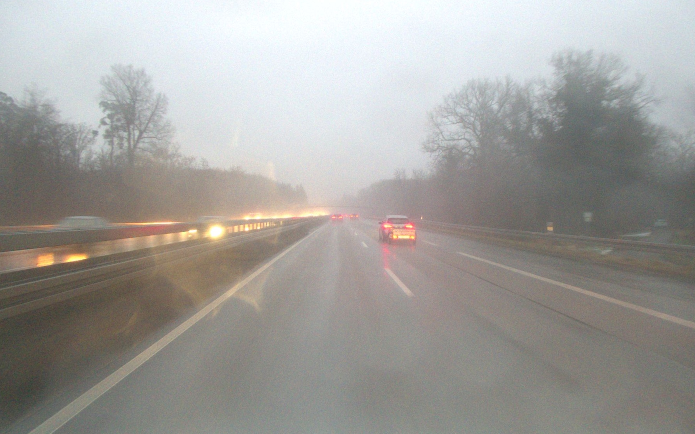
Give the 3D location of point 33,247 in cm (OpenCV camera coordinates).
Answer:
(-361, 33, 724)

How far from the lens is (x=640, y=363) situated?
6.64 m

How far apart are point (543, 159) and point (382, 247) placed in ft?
111

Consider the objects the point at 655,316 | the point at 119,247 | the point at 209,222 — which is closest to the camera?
the point at 655,316

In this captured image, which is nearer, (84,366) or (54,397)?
(54,397)

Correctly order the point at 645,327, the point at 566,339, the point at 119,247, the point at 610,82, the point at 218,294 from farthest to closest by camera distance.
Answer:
the point at 610,82
the point at 218,294
the point at 119,247
the point at 645,327
the point at 566,339

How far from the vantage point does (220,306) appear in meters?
10.5

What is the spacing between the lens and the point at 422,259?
31805 mm

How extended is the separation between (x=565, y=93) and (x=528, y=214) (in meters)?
31.4

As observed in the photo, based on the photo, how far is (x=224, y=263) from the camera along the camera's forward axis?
1704 cm

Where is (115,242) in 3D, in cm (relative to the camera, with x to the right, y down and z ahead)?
(-389, 41, 1057)

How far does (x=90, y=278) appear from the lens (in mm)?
8665

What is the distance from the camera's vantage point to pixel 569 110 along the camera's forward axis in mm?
59316

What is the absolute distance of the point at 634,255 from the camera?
22.5m

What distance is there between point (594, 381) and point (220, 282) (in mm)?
9517

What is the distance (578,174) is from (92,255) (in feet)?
188

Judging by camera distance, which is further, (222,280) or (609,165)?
(609,165)

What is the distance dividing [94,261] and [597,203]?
238ft

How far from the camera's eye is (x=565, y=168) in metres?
60.5

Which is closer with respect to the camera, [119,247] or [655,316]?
[655,316]

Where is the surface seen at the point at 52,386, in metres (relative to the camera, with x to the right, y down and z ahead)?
(-2.54, 1.39, 5.43)

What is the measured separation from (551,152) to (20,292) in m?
58.4

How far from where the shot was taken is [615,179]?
71.6 m
